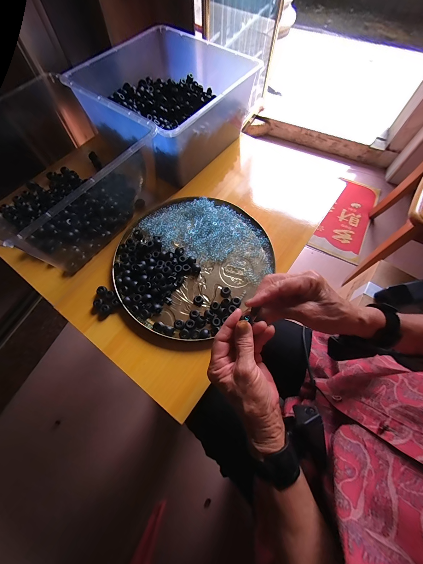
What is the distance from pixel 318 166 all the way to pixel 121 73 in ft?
4.022

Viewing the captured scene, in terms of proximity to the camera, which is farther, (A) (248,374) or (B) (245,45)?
(B) (245,45)

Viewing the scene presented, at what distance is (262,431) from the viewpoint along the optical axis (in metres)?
0.255

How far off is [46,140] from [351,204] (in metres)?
1.288

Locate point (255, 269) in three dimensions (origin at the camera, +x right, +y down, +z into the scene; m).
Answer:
(0.084, -0.024, 0.429)

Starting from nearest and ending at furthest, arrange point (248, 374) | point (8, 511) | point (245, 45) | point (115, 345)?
1. point (248, 374)
2. point (115, 345)
3. point (8, 511)
4. point (245, 45)

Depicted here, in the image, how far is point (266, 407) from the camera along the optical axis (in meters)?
0.256

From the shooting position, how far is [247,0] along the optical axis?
2.650ft

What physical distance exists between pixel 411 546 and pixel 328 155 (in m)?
1.540

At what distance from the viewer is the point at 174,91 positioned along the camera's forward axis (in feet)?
1.849

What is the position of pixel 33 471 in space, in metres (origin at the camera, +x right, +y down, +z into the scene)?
(-0.644, 0.686, 0.819)

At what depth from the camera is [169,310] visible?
0.398m

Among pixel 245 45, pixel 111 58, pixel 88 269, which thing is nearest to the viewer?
pixel 88 269

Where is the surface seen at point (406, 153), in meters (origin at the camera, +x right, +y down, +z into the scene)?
(0.972, -0.642, 1.130)

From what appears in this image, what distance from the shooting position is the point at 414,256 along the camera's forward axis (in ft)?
3.251

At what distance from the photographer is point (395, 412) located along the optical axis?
256mm

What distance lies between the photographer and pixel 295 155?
137.7 cm

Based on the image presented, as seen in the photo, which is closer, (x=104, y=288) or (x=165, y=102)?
(x=104, y=288)

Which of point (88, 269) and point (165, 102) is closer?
point (88, 269)

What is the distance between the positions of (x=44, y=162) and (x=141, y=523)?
4.449ft

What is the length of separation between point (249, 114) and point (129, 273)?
4.343ft

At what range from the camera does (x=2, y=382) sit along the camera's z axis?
2.816 ft

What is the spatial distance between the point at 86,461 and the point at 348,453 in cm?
108.5
